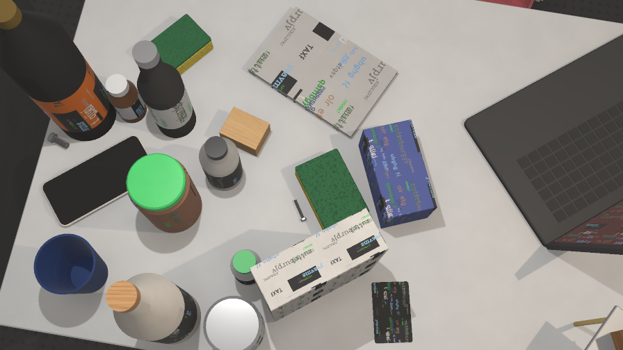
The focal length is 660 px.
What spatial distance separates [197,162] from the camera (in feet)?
3.272

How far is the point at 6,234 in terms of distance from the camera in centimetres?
144.5

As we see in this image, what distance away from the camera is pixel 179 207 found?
0.850m

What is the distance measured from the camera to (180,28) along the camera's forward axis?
1.021 meters

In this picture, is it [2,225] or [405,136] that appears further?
[2,225]

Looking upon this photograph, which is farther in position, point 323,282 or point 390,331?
point 390,331

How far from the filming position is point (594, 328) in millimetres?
946

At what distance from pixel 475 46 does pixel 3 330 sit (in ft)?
4.638

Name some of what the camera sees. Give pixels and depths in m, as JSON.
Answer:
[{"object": "bottle", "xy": [243, 266], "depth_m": 0.861}]

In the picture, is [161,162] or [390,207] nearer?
[161,162]

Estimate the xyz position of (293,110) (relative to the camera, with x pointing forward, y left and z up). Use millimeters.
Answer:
(1025, 29, 101)

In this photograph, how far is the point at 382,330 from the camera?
3.070 ft

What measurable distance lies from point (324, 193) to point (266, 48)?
0.841 feet

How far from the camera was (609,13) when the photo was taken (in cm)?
205.2

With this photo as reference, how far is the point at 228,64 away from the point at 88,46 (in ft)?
0.735

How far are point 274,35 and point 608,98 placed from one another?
53.5 centimetres

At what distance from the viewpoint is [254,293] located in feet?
3.102

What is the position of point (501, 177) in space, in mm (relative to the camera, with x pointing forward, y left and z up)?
(993, -287, -4)
